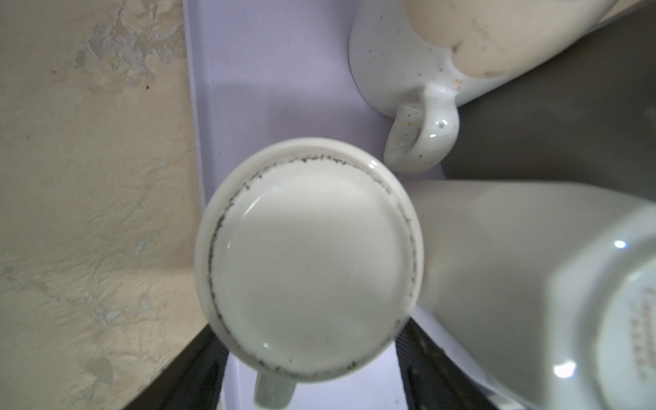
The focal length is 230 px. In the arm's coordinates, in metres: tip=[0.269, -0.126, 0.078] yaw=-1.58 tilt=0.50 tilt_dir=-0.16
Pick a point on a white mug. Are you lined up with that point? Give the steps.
White mug: pixel (304, 201)
Spot straight below the gripper: (313, 330)
Error right in the image ≈ -0.004 m
Error up in the image ≈ 0.049 m
Image right, in the arm's axes = (cos(yaw), sin(yaw)) = (cos(-1.58), sin(-1.58)) = (-0.009, -1.000)
Image up, in the arm's axes = (-sin(yaw), cos(yaw)) = (1.000, -0.009)
Move = error right × image right + error up × image up = -0.004 × (-0.009, -1.000) + 0.049 × (1.000, -0.009) = (0.049, 0.004) m
Target = tip + move = (0.269, -0.126) + (0.049, 0.004) = (0.318, -0.122) m
Length of the move = √(0.049² + 0.004²) = 0.049 m
Lined up (within 0.02 m)? 0.049 ≥ 0.02, so no
